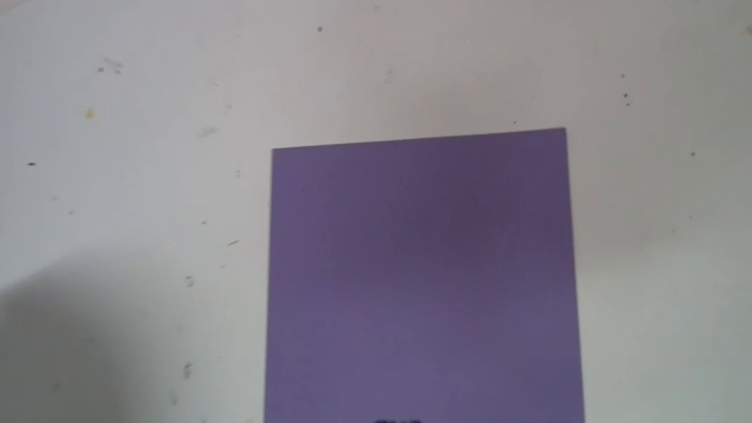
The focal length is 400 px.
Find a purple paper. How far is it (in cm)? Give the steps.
Pixel: (422, 315)
Edges: (267, 331), (576, 310)
Size in the image = sqrt((576 - 267)^2 + (331 - 310)^2) = 310 px
Real size ≈ 11.8 cm
Depth = focal length * real size / size in the image = 400 * 11.8 / 310 = 15.2 cm
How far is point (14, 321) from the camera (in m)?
0.181
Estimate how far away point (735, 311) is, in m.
0.136
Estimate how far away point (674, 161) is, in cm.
14.5
